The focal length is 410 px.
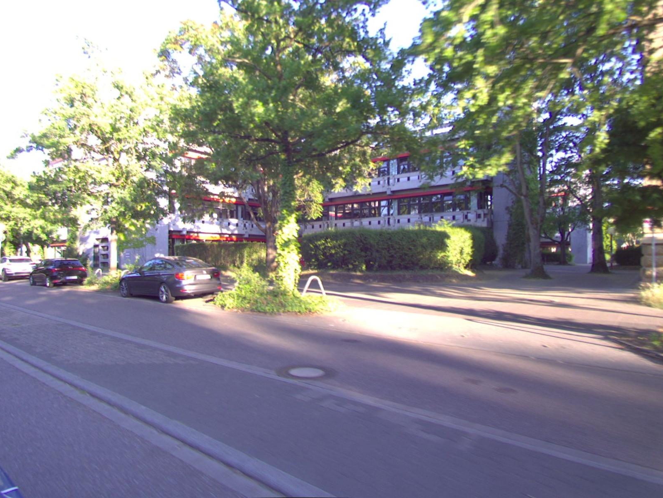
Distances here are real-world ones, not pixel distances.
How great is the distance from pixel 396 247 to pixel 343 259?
2699 millimetres

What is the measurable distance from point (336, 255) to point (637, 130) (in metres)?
12.8

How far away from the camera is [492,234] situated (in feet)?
110

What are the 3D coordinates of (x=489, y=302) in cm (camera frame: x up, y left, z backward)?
(-160, -486, -1318)

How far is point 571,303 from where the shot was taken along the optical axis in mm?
12687

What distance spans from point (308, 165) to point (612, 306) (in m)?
9.77

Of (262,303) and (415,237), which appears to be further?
(415,237)

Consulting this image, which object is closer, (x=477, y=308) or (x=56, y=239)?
(x=477, y=308)

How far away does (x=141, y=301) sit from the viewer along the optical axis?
46.8ft

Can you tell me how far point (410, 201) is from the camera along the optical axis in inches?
1743

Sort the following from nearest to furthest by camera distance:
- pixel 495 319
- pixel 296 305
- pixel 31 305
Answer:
pixel 495 319
pixel 296 305
pixel 31 305

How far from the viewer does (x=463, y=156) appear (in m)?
22.4

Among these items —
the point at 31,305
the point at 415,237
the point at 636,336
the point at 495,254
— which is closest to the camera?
the point at 636,336

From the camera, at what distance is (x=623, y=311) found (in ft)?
35.5

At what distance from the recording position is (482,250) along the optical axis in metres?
22.7

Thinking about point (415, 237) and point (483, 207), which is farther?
point (483, 207)

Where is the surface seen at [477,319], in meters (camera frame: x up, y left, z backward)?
(-1.56, -3.34, -9.76)

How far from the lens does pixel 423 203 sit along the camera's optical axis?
43.2 m

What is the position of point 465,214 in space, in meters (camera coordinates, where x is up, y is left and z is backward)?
(3.12, -12.47, -39.61)

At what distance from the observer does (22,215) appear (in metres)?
28.6

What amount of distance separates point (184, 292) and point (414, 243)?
1122cm

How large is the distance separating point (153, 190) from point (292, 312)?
13812 mm

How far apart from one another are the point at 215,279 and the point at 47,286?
1182 cm
